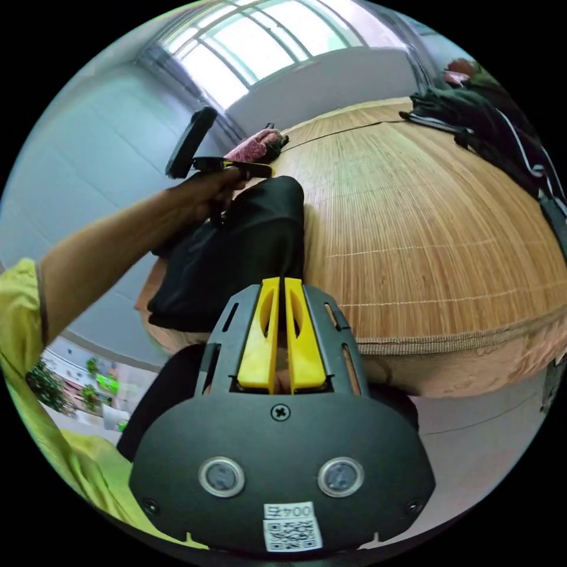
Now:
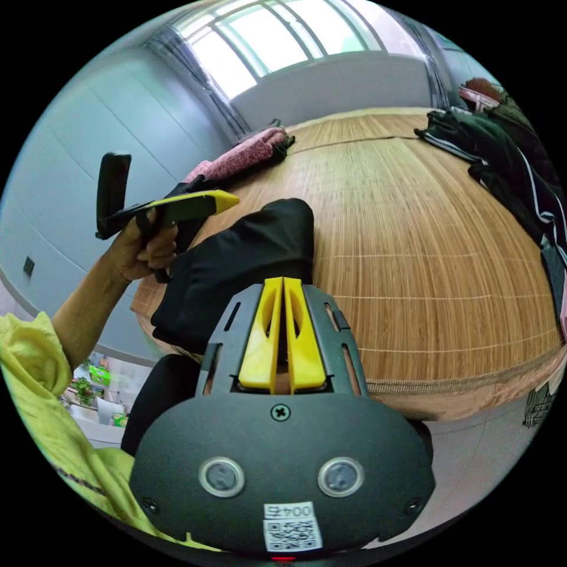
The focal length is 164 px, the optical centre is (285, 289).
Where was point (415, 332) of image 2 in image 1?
[418, 281]
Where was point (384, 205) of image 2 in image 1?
[372, 176]
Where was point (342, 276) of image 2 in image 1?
[332, 238]
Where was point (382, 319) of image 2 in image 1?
[379, 272]
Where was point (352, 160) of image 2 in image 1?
[342, 147]
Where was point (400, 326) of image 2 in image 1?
[400, 277]
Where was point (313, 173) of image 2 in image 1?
[305, 162]
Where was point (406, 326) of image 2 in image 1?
[407, 277]
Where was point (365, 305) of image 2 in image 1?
[358, 261]
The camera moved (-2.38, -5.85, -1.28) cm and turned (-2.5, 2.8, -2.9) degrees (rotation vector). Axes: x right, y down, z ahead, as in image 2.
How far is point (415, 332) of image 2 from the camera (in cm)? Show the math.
Match in image 1: (418, 281)
Lens distortion: too large to triangulate
Estimated depth ≈ 15.6 cm
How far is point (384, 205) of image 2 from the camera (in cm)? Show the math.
Match in image 1: (372, 176)
Lens distortion: too large to triangulate
Estimated depth ≈ 25.7 cm
